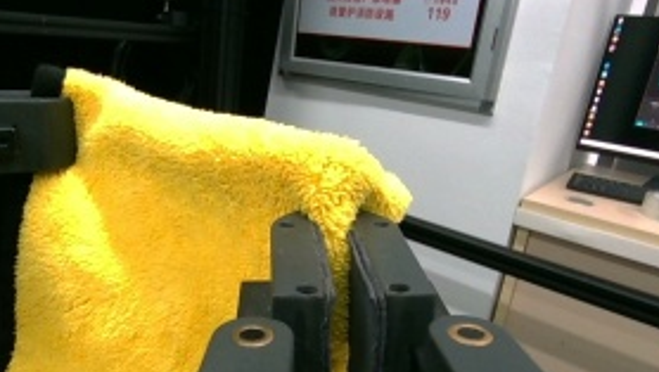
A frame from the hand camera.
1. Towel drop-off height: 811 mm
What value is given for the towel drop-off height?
811 mm
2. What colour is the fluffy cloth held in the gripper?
The fluffy cloth is yellow.
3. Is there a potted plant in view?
No, there isn't.
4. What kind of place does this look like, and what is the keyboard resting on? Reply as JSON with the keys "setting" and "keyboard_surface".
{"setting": "indoor office or lab", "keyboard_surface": "desk"}
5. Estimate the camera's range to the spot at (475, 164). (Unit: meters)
Approximately 1.25 meters.
